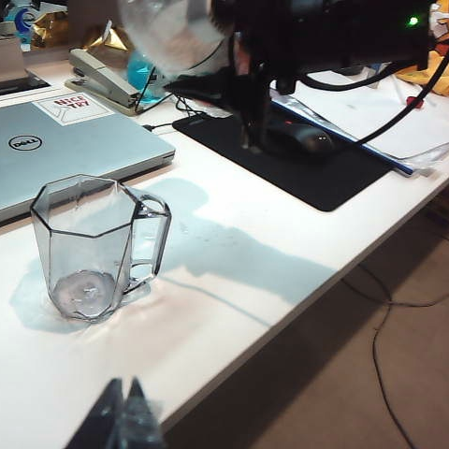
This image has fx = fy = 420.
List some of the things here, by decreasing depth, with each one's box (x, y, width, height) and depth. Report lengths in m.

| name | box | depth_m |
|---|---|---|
| gold foil wrapper | [31, 11, 37, 39] | 0.861 |
| gold foil wrapper | [83, 25, 52, 44] | 0.734 |
| gray stapler | [65, 49, 75, 67] | 0.699 |
| black computer mouse | [268, 122, 68, 36] | 0.629 |
| black mouse pad | [173, 108, 218, 103] | 0.574 |
| clear glass mug | [31, 175, 140, 147] | 0.298 |

